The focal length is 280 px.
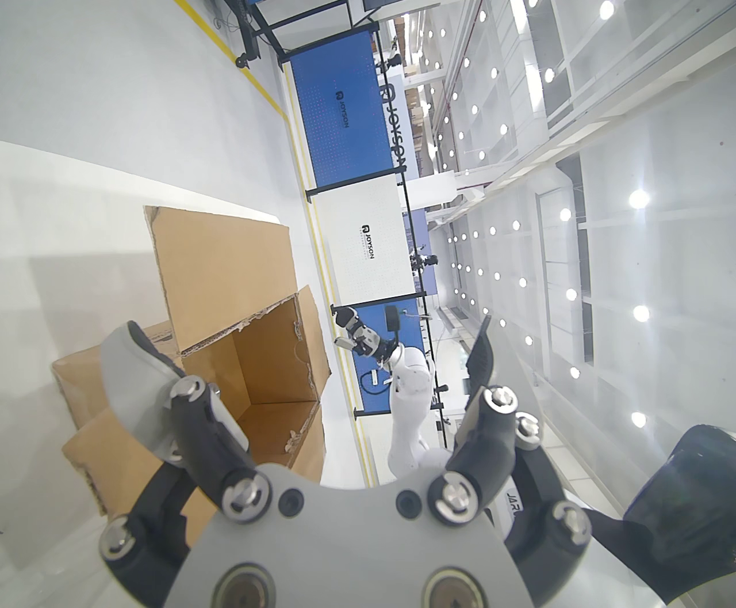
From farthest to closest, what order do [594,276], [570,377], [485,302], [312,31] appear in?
[485,302], [570,377], [594,276], [312,31]

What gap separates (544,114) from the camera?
164.38 inches

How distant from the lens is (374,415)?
3.584m

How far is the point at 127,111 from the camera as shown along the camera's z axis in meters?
1.060

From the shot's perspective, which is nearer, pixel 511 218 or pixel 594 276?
pixel 594 276

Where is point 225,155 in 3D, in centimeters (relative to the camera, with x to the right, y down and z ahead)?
(-81.2, -98.5, 172.6)

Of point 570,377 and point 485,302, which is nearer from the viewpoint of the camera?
point 570,377

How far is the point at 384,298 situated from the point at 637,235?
11.276 ft

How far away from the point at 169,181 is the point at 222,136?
27.33 inches

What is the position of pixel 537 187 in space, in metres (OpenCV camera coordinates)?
(3.414, -2.213, 4.886)

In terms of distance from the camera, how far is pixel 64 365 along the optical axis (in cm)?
25.0

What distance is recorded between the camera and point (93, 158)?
910 mm

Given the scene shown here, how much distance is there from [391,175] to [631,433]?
197.05 inches

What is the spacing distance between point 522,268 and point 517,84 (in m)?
3.335

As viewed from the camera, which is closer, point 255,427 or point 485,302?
point 255,427

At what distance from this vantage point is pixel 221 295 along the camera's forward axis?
0.282 meters

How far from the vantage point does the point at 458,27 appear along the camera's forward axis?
512.6 centimetres

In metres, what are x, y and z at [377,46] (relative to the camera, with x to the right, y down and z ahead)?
(0.276, -2.791, 2.789)

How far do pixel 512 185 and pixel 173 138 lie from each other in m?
6.075

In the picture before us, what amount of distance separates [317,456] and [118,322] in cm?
38.3

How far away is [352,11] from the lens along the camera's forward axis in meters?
2.157

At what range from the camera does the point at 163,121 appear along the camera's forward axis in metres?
1.250

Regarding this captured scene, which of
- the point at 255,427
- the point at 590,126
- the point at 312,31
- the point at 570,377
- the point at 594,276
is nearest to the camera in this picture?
the point at 255,427
